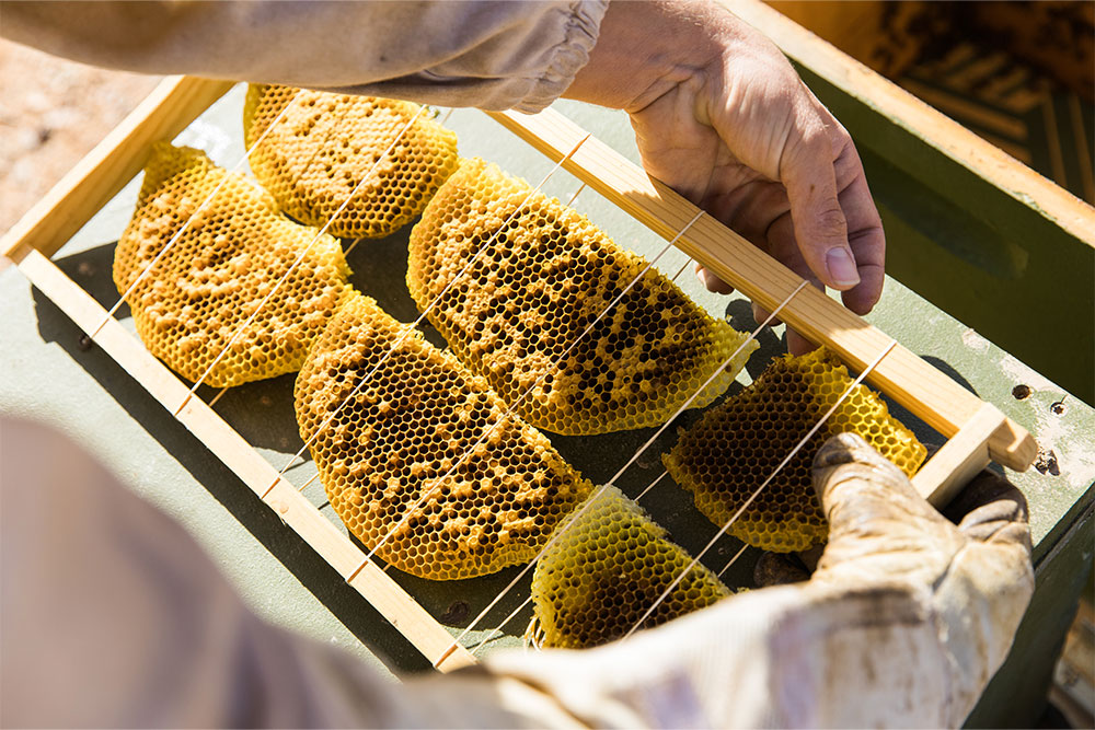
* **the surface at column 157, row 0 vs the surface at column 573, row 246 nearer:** surface at column 157, row 0
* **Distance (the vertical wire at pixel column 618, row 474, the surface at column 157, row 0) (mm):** 222
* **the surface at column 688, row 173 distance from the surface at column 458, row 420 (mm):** 135
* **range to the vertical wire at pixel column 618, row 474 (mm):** 421
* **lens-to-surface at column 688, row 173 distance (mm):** 476
